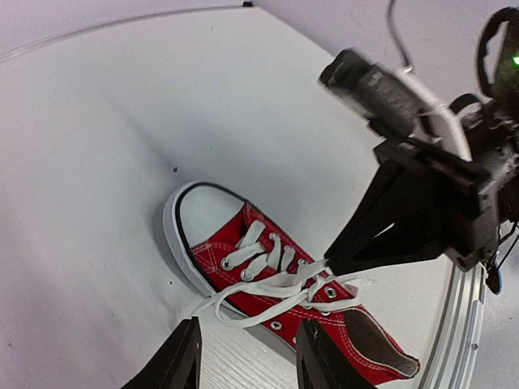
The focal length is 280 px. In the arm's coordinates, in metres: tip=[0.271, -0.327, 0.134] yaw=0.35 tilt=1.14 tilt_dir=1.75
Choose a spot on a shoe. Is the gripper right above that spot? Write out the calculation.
Shoe: pixel (233, 253)
Where the gripper would land: (197, 350)
Error right in the picture ≈ 0.013 m
Error up in the picture ≈ 0.068 m
Picture right, in the arm's axes = (cos(yaw), sin(yaw)) = (cos(0.35), sin(0.35)) = (0.939, 0.343)
Picture up, in the arm's axes = (-sin(yaw), cos(yaw)) = (-0.343, 0.939)
Move = error right × picture right + error up × picture up = 0.013 × (0.939, 0.343) + 0.068 × (-0.343, 0.939) = (-0.011, 0.068) m
New position = tip + move = (0.271, -0.327) + (-0.011, 0.068) = (0.260, -0.259) m
Length of the move = √((-0.011)² + 0.068²) = 0.069 m
Lined up (within 0.02 m)? 0.069 ≥ 0.02, so no
